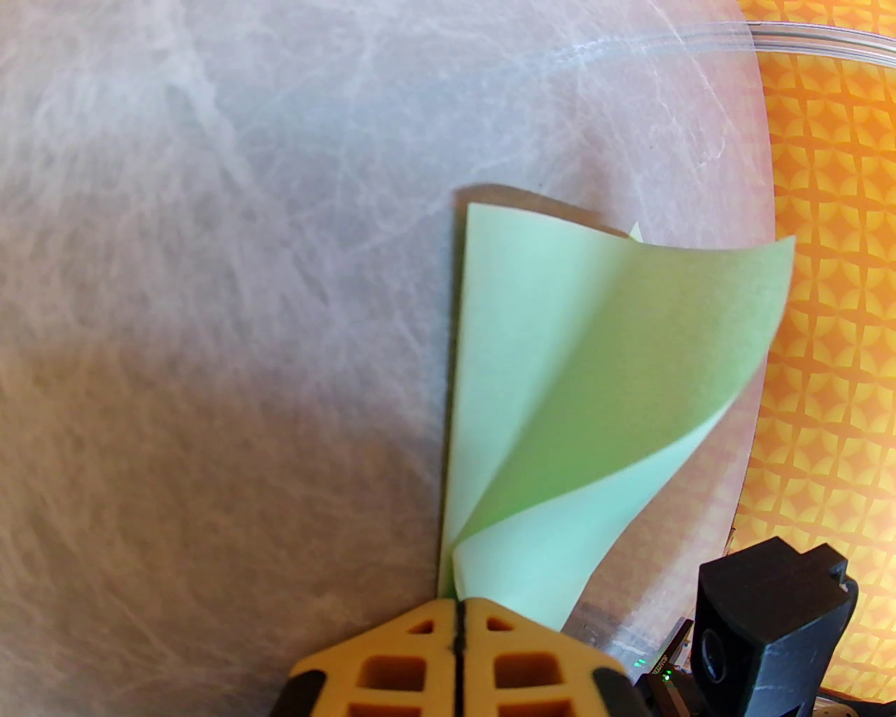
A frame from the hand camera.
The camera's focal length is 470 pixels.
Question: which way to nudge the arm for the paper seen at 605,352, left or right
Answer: Right

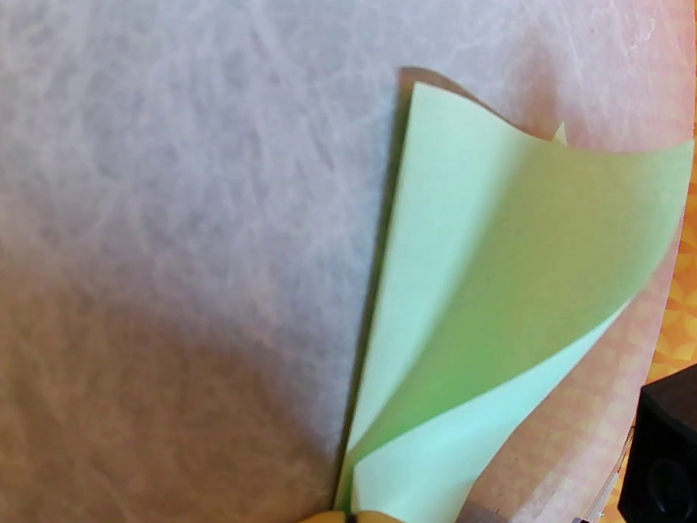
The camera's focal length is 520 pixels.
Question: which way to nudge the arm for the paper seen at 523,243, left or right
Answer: Right

